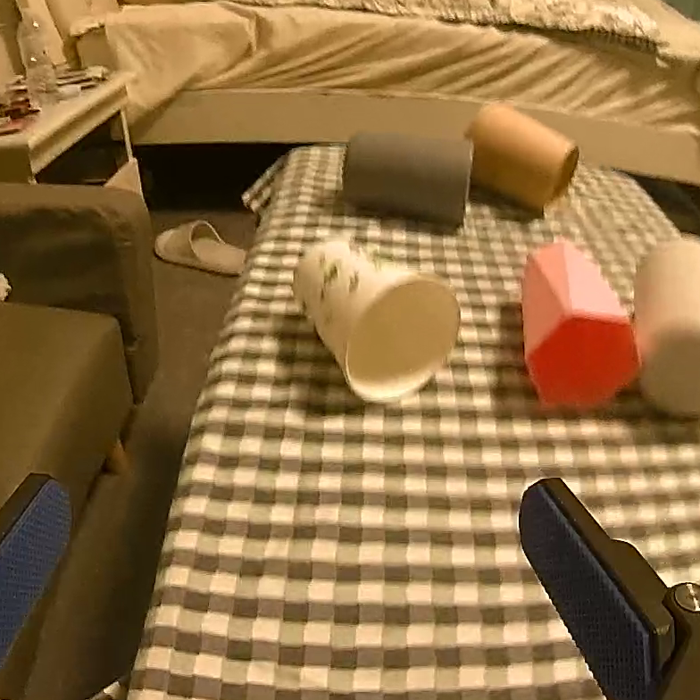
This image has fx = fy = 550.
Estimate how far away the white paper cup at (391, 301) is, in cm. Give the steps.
Physical span ≈ 6.3 cm
Endpoints: (325, 342), (433, 277)
Span in the image = √((433 - 325)² + (342 - 277)²) = 126 px
Distance = focal length · physical span / span in the image = 550 · 6.3 / 126 = 27.5 cm
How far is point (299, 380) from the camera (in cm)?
30.3
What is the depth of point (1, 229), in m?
0.687
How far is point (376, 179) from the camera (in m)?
0.421
